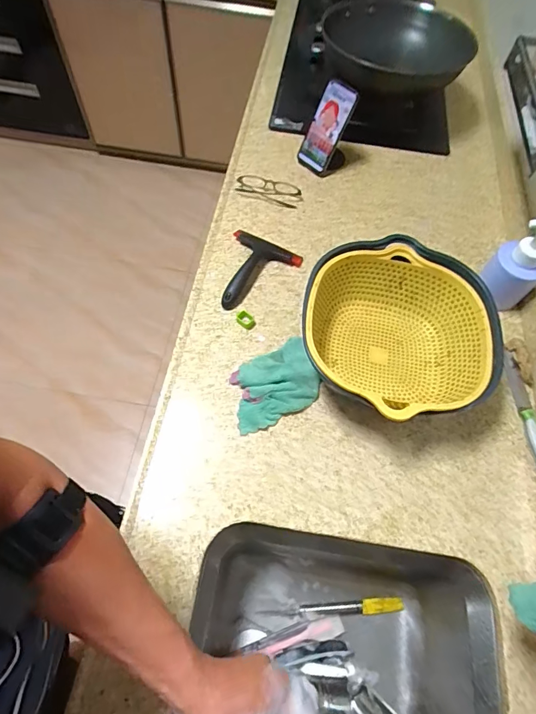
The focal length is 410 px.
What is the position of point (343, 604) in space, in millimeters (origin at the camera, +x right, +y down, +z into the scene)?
(127, 418, 698)

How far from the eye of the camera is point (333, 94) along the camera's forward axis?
0.777 metres

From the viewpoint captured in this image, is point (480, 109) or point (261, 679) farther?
point (480, 109)

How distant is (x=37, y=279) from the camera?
1.656 meters

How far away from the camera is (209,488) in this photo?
0.572m

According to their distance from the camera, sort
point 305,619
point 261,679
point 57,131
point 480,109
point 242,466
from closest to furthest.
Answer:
1. point 261,679
2. point 242,466
3. point 305,619
4. point 480,109
5. point 57,131

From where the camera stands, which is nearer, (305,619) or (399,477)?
(399,477)

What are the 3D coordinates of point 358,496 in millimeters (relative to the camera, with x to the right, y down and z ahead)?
(126, 194, 576)

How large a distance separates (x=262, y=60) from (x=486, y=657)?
50.14 inches

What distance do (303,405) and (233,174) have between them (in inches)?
20.82

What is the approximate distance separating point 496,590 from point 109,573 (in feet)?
1.591

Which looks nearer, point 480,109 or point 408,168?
point 408,168

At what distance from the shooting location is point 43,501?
30.1 centimetres

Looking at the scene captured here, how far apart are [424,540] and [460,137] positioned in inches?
34.98

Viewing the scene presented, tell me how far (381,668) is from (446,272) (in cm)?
65.3

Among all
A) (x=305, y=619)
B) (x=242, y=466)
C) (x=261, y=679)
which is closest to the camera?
(x=261, y=679)

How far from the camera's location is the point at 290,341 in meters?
0.680

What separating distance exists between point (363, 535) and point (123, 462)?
92.9 centimetres

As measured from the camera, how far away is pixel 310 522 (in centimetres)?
55.6

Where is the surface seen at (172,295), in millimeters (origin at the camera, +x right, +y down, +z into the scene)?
(-371, -239, 1615)

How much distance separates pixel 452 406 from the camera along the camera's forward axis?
52.9 centimetres

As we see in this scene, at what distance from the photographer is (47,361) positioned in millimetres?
1463

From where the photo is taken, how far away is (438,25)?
84.2 cm
